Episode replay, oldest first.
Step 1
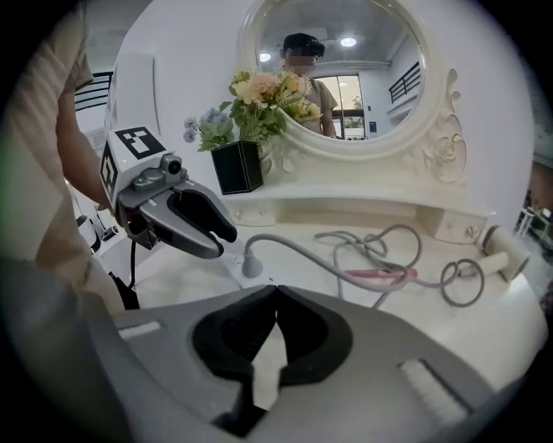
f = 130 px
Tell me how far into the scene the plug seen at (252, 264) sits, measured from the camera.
0.174 m
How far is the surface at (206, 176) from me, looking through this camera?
0.454 m
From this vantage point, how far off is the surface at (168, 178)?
0.139 m
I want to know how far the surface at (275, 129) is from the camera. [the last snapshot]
0.252 m
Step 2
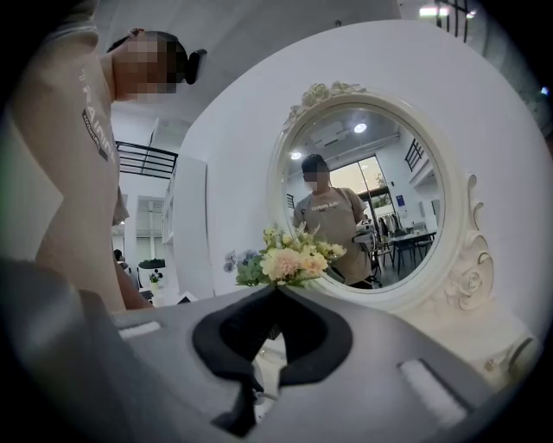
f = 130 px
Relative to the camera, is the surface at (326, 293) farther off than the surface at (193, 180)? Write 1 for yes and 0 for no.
0
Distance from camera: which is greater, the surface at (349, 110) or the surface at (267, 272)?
The surface at (349, 110)
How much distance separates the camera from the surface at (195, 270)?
0.834 m
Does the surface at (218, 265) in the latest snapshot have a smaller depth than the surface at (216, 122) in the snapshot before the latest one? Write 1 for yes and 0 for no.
0
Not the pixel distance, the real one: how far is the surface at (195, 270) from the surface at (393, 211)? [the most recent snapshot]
1.130 m
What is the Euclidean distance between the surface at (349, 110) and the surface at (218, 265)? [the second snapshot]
1.080 m
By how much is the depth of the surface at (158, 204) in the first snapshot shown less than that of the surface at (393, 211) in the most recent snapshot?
0.156 m
